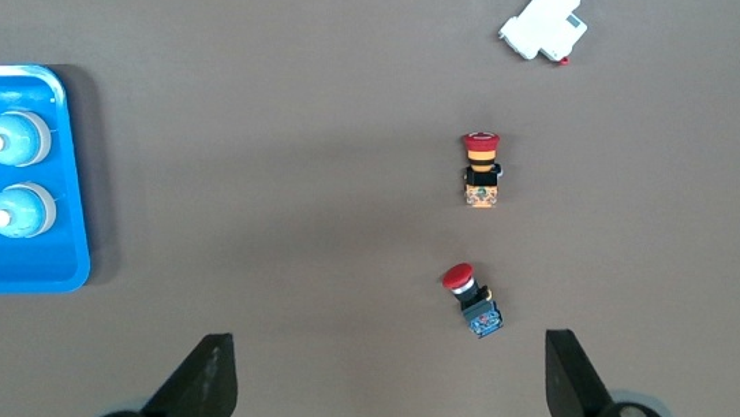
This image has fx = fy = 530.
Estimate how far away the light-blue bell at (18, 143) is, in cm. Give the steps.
Real size ≈ 6.1 cm
Endpoints: (18, 111), (18, 166)
Size in the image = 166 − 111 = 55 px
Depth = focal length × real size / size in the image = 530 × 6.1 / 55 = 58.8 cm
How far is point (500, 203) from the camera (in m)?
0.59
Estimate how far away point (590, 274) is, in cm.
59.9
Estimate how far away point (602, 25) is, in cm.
55.5
